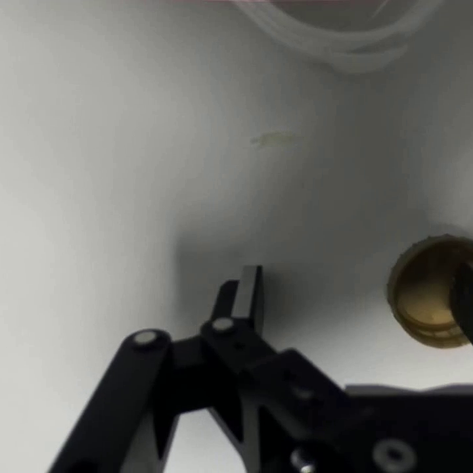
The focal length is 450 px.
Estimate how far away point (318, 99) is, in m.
0.150
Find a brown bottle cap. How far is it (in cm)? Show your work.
Position in the image: (419, 298)
Edge pixels: (410, 336), (471, 239)
Size in the image = sqrt((471 - 410)**2 + (336 - 239)**2) = 115 px
Physical size ~ 4.1 cm
Distance = focal length * physical size / size in the image = 450 * 4.1 / 115 = 16.0 cm
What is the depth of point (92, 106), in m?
0.147
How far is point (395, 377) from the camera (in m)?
0.170
